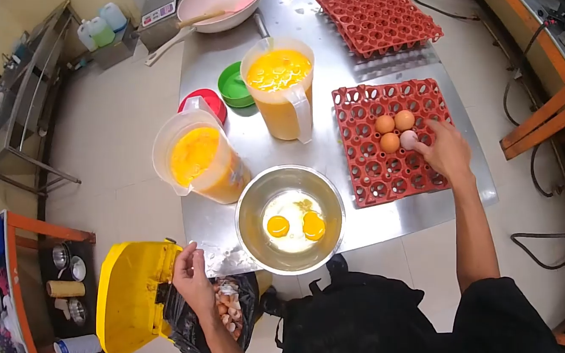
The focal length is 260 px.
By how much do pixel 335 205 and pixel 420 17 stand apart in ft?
2.057

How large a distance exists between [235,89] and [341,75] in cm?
29.5

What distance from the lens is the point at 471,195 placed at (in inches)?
13.75

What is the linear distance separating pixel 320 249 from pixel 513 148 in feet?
5.115

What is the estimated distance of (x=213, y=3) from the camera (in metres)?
0.771

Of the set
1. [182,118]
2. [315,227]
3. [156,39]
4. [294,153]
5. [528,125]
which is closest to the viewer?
[182,118]

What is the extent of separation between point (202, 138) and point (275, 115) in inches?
6.26

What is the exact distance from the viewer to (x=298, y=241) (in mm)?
556

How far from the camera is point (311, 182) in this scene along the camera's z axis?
0.539 m

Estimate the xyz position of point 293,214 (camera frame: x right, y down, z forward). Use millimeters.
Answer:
(23, 82, 570)

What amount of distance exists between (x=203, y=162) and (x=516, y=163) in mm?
1948

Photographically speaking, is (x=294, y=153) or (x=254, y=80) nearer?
(x=254, y=80)

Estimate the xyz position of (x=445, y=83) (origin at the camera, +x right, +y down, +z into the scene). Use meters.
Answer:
(0.462, -0.274, 0.616)

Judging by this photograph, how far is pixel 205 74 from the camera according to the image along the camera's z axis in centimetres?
74.3

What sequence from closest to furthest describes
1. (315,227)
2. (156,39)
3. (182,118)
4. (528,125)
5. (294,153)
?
1. (182,118)
2. (315,227)
3. (294,153)
4. (528,125)
5. (156,39)

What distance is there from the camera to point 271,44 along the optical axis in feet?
1.547

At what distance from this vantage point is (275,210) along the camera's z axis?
580mm

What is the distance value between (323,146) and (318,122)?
6.9 centimetres

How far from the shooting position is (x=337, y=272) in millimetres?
1248

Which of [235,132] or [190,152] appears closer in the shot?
[190,152]

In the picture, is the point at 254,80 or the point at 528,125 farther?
the point at 528,125

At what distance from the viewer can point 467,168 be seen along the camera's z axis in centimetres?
36.8

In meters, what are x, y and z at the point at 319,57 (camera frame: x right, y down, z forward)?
(0.096, -0.346, 0.700)
